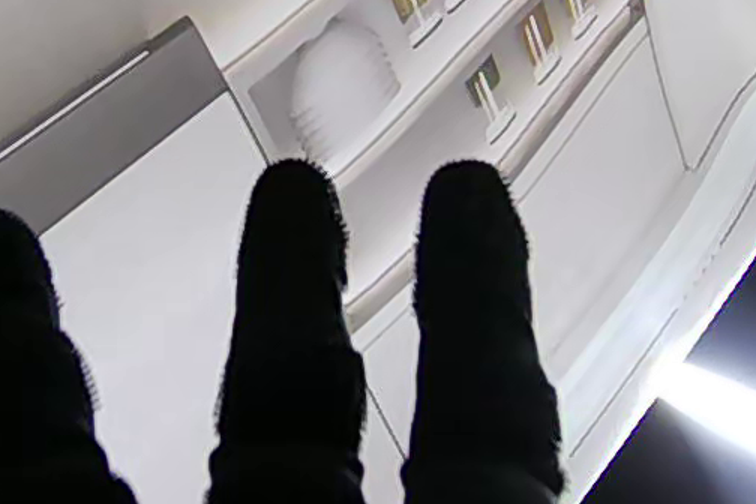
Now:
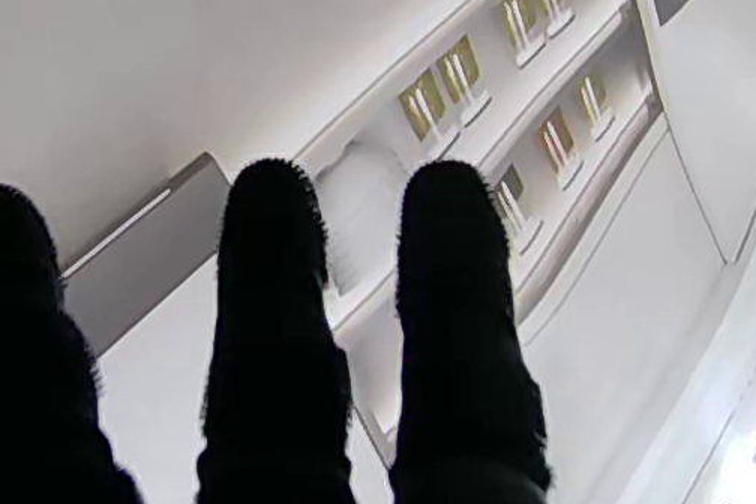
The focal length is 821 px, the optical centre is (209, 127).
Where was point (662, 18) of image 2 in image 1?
out of view
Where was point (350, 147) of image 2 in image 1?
[331, 24]
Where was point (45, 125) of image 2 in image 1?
out of view
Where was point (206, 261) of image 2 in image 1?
[178, 127]
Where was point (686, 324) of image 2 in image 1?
[641, 225]
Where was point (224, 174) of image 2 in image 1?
[201, 41]
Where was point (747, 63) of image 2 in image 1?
out of view
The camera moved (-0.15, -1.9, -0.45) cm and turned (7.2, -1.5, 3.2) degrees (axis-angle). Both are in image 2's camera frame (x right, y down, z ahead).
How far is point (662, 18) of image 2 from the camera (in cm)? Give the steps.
In image 1: out of view, so can't triangulate
Estimated depth ≈ 86.1 cm
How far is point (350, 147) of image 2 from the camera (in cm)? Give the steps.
In image 1: (331, 24)
Lens distortion: small
Corrected for the turn = (331, 24) rotated by (-7.2, 1.5, -3.2) degrees = (349, 120)
Parallax in y = 120 - 147 = -27 px
Pixels from centre = 120 - 127 = -7 px
Depth = (focal length × move down - pixels from centre × move ahead) / parallax = (821 × (-1.9) - (-7) × (-0.45)) / (-27) = (-1559.9 - 3.15) / (-27) = -1563.05 / (-27) = 57.9 cm
